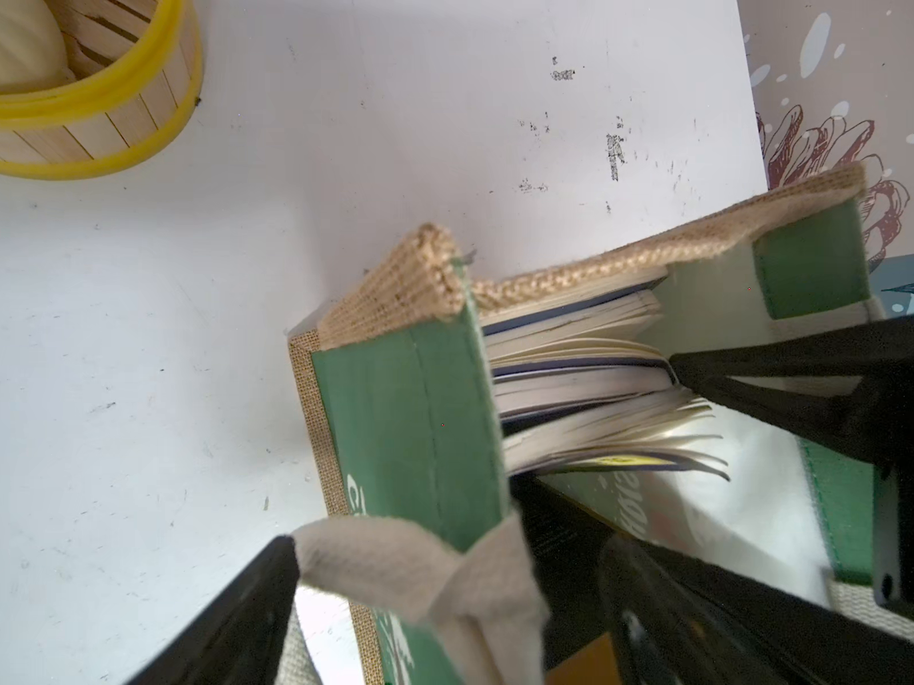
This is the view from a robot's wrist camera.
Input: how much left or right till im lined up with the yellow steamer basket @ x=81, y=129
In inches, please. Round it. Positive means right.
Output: -7
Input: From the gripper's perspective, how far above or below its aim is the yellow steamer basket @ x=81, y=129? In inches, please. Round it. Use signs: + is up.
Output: +3
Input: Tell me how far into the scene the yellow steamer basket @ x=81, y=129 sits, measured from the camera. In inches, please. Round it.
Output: 7
